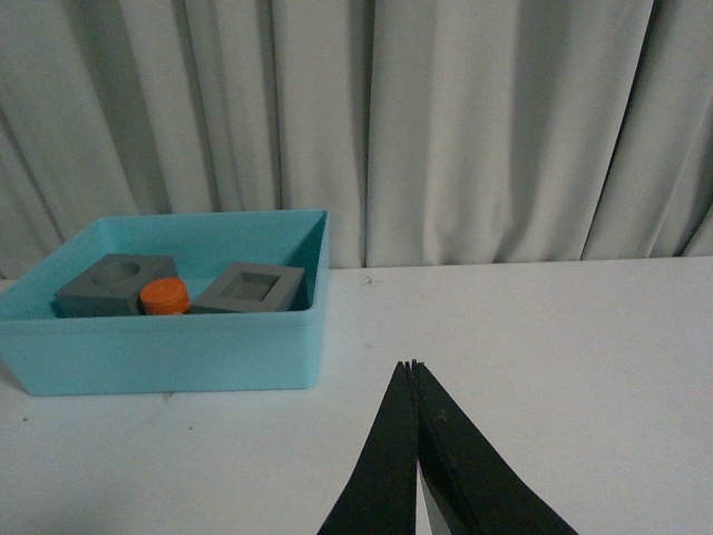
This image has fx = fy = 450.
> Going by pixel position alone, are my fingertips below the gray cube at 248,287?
yes
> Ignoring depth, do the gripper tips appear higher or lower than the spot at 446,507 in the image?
higher
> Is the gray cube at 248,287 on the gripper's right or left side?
left
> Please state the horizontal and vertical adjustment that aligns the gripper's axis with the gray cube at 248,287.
left 5.0in / down 7.4in
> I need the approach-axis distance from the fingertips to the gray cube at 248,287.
13.3in
